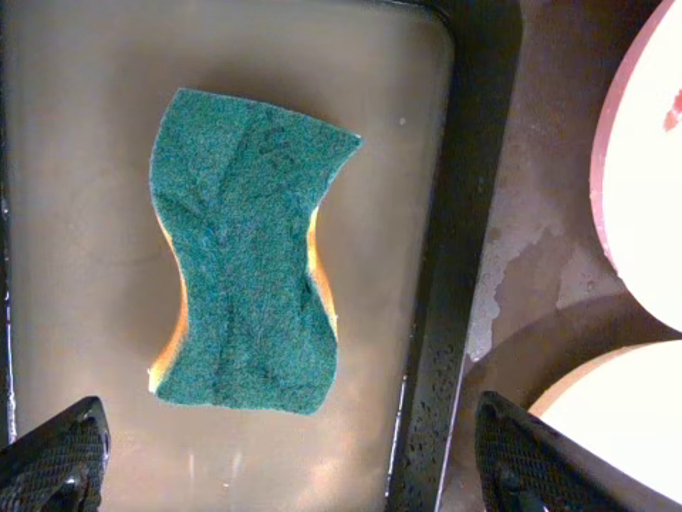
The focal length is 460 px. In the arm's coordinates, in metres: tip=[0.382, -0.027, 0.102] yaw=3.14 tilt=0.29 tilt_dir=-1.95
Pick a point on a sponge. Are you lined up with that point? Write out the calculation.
Sponge: at (250, 158)
Going straight down, the gripper lands at: (268, 309)
Gap right in the picture ≈ -0.007 m
Gap up in the picture ≈ 0.055 m
Picture right, in the arm's axes = (cos(yaw), sin(yaw)) = (cos(3.14), sin(3.14)) = (-1.000, 0.002)
Picture up, in the arm's axes = (-sin(yaw), cos(yaw)) = (-0.002, -1.000)
Move = gap right · picture right + gap up · picture up = -0.007 · (-1.000, 0.002) + 0.055 · (-0.002, -1.000) = (0.007, -0.055) m
Goal = tip + move = (0.382, -0.027) + (0.007, -0.055) = (0.389, -0.082) m
Distance to move = √(0.007² + (-0.055)²) = 0.055 m
Lined up (within 0.02 m)? 0.055 ≥ 0.02, so no
